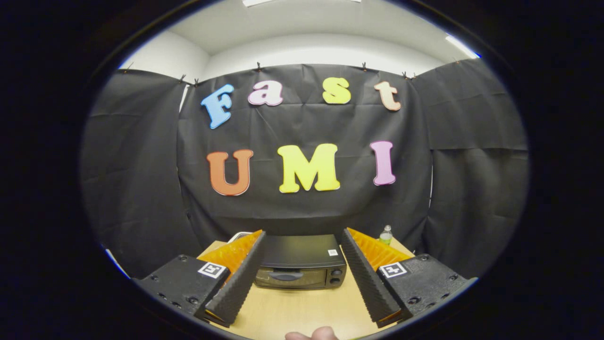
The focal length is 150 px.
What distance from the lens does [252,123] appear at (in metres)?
0.868

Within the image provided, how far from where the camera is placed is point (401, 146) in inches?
34.21

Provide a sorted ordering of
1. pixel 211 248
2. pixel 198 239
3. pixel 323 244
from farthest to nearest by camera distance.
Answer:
1. pixel 198 239
2. pixel 211 248
3. pixel 323 244

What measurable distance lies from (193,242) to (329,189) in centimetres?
110.4

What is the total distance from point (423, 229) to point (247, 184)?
4.602ft

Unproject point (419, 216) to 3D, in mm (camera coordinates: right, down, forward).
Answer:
(869, 385, 879)

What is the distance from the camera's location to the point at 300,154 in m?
0.881

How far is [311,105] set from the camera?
88.8cm

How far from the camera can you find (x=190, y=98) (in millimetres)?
811

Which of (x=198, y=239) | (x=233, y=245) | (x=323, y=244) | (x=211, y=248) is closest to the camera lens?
(x=233, y=245)

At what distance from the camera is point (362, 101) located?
0.903 metres

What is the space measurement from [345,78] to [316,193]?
3.218ft

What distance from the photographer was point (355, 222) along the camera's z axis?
2.847 ft

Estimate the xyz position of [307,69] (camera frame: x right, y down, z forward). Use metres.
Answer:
(0.011, -0.898, 0.894)

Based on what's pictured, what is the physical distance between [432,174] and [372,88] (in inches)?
35.16

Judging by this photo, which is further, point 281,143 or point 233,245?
point 281,143

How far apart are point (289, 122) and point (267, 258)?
2.702ft

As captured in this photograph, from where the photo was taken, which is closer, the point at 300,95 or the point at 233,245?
the point at 233,245

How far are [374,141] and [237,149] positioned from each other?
0.866 m

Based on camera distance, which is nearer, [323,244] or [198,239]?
[323,244]

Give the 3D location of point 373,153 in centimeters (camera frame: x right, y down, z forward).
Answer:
(42.1, -13.7, 87.7)

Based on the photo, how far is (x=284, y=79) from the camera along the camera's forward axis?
2.920 ft

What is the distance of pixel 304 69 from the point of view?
892mm
